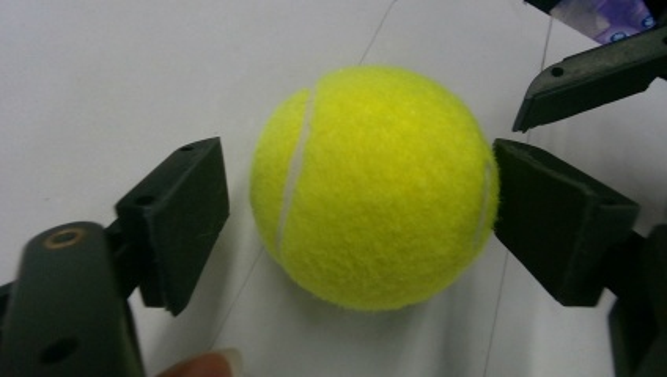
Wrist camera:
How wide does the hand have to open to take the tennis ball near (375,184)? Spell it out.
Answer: six centimetres
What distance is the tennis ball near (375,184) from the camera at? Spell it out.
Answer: seven centimetres
